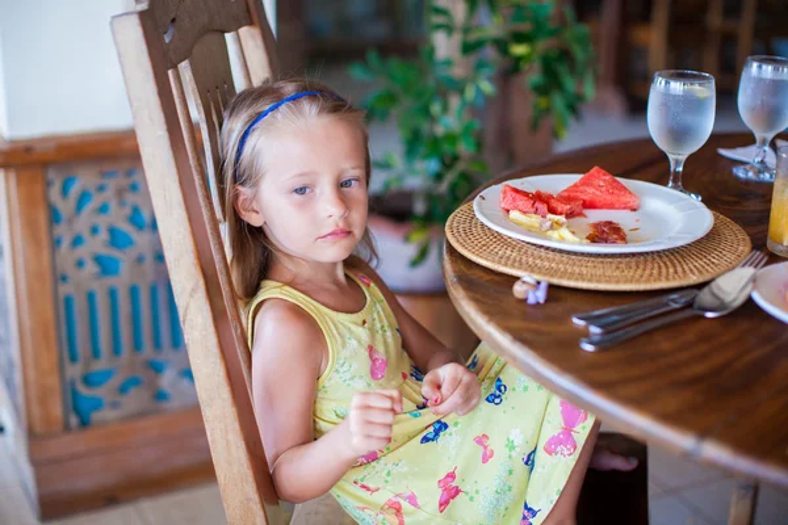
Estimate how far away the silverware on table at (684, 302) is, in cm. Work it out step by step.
Edges: (580, 341), (755, 277)
True size ≈ 19.2 cm
Size in pixels = √((755 − 580)² + (341 − 277)²) = 186 px
Focal length ≈ 850 px
Distance from the camera = focal length × true size ÷ size in pixels = 850 × 19.2 ÷ 186 = 87.7 cm
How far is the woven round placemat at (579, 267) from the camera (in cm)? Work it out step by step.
Edges: (446, 237), (752, 250)
True size ≈ 34.9 cm
Size in pixels = √((752 − 446)² + (250 − 237)²) = 306 px
Distance from the camera = focal length × true size ÷ size in pixels = 850 × 34.9 ÷ 306 = 96.9 cm
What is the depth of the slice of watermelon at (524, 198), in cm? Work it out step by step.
Edges: (499, 200), (547, 206)
True size ≈ 6.2 cm
Size in pixels = √((547 − 499)² + (206 − 200)²) = 48 px
Distance from the camera = focal length × true size ÷ size in pixels = 850 × 6.2 ÷ 48 = 109.8 cm
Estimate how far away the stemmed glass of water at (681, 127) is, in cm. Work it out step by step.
Edges: (684, 69), (671, 188)
True size ≈ 16.9 cm
Size in pixels = √((684 − 671)² + (188 − 69)²) = 120 px
Distance from the camera = focal length × true size ÷ size in pixels = 850 × 16.9 ÷ 120 = 119.7 cm
